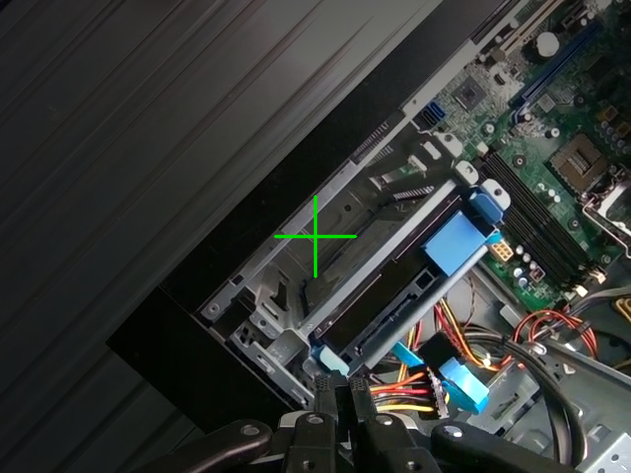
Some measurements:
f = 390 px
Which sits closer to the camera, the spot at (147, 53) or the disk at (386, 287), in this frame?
disk at (386, 287)
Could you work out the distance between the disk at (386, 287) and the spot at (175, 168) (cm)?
22.9
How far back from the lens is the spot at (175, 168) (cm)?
33.9
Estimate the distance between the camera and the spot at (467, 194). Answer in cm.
19.5
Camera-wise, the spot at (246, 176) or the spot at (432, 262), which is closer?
spot at (432, 262)
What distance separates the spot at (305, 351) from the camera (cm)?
19.4
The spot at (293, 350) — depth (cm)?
19.7
